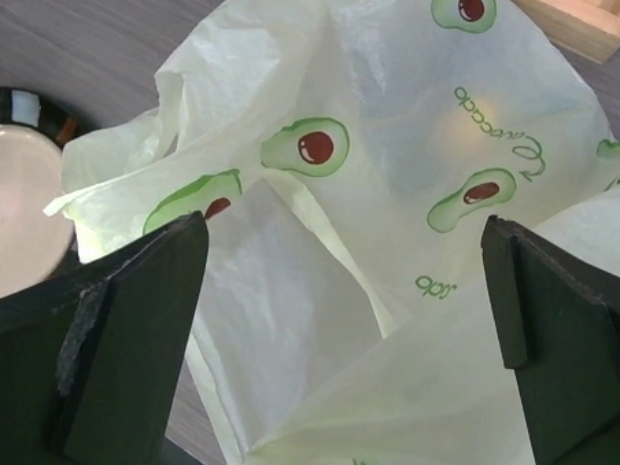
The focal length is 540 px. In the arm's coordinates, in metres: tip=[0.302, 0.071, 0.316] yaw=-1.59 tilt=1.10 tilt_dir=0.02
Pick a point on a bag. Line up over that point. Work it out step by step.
Bag: at (358, 110)
Going straight down, the gripper lands at: (369, 258)
Error right in the picture ≈ -0.009 m
Error up in the picture ≈ 0.097 m
Picture right, in the arm's axes = (cos(yaw), sin(yaw)) = (cos(-1.59), sin(-1.59)) = (-0.019, -1.000)
Picture up, in the arm's axes = (-sin(yaw), cos(yaw)) = (1.000, -0.019)
Move = error right · picture right + error up · picture up = -0.009 · (-0.019, -1.000) + 0.097 · (1.000, -0.019) = (0.097, 0.007) m
Goal = tip + move = (0.302, 0.071) + (0.097, 0.007) = (0.399, 0.078) m
Length of the move = √(0.097² + 0.007²) = 0.097 m
Lined up before moving (within 0.02 m)? 0.097 ≥ 0.02, so no
